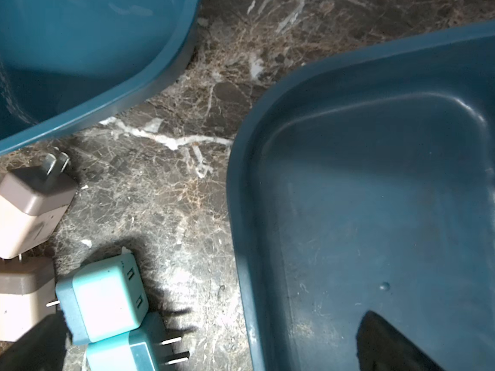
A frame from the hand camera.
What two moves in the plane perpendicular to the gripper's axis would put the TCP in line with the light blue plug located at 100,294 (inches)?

Left by 2.6 inches, down by 2.3 inches.

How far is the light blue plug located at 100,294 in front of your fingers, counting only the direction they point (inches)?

About 2.4 inches.

